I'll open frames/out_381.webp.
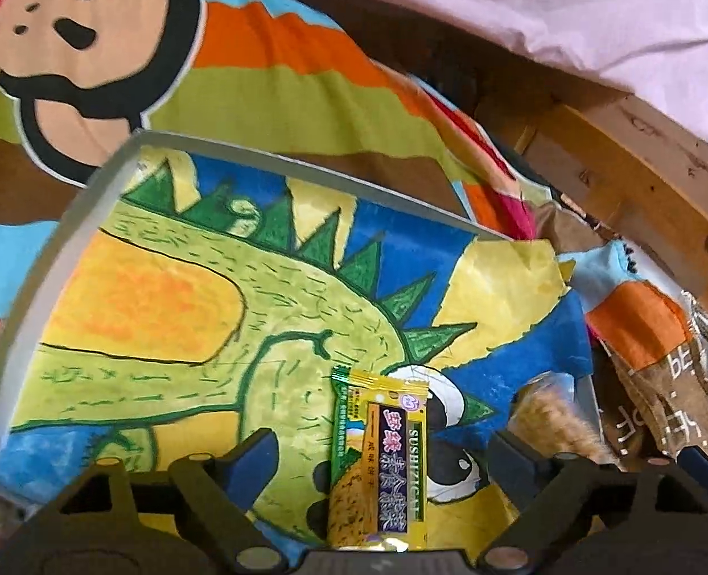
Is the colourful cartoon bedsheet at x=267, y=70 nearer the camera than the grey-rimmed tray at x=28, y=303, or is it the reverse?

the grey-rimmed tray

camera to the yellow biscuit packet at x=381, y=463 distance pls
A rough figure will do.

8 inches

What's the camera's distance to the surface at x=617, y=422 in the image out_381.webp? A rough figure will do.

10 inches

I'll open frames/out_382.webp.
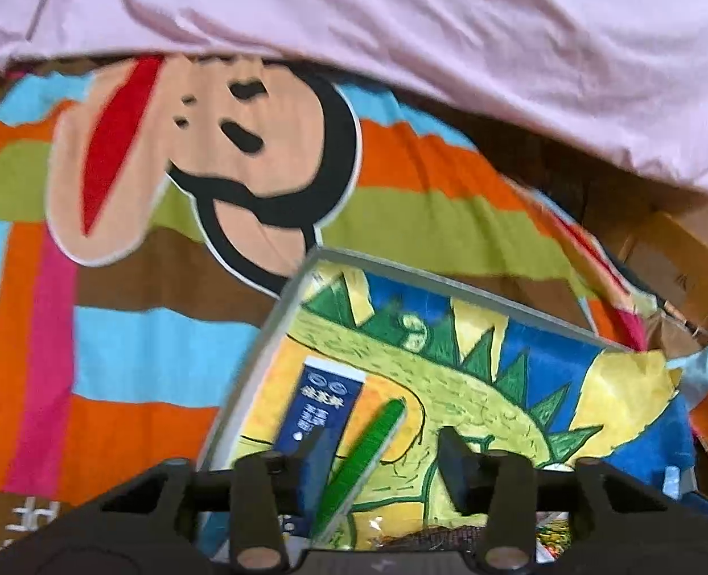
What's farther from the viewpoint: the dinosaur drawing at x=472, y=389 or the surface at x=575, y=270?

the surface at x=575, y=270

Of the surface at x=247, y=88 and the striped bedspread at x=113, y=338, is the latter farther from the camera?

no

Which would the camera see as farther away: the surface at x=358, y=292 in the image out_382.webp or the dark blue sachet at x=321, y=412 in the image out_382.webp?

the surface at x=358, y=292 in the image out_382.webp

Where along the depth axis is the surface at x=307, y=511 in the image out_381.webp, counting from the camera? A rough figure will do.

7 inches

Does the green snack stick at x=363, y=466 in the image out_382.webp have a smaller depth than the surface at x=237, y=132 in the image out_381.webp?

yes

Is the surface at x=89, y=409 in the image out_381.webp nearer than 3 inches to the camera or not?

no

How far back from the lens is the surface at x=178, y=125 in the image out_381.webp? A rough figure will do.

12 inches

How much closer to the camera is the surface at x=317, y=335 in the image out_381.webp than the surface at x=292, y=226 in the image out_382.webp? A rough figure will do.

4 inches

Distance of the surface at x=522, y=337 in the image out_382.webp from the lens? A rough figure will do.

14 inches

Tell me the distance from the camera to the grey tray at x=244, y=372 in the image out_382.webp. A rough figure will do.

10 inches

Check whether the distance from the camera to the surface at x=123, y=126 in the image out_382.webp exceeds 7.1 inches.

yes

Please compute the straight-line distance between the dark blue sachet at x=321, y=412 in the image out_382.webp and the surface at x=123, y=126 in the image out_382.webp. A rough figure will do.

12 inches

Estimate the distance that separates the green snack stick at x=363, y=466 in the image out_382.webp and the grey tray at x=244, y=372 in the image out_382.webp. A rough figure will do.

4 inches

